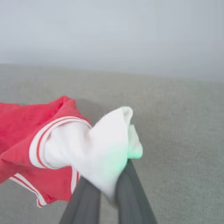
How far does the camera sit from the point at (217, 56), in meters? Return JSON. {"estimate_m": 0.419}
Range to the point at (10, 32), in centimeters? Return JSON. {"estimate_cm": 54.0}
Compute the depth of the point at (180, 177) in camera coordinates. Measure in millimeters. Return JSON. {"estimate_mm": 244}
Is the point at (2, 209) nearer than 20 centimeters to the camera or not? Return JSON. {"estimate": false}
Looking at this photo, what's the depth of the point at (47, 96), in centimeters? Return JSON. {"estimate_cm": 37.0}
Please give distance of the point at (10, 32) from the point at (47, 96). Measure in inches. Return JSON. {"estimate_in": 14.6}
